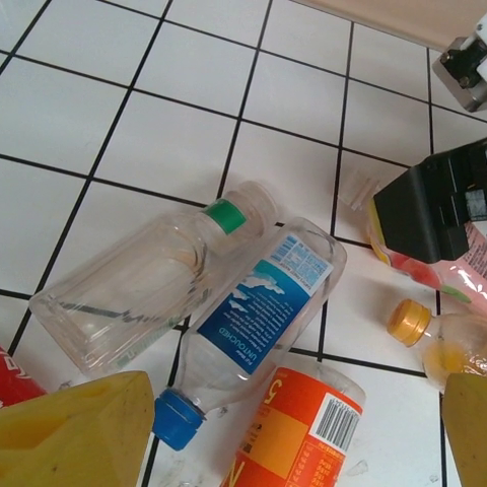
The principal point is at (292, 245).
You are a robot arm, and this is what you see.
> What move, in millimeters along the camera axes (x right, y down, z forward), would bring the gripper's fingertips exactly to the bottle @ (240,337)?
(-31, 18, 137)
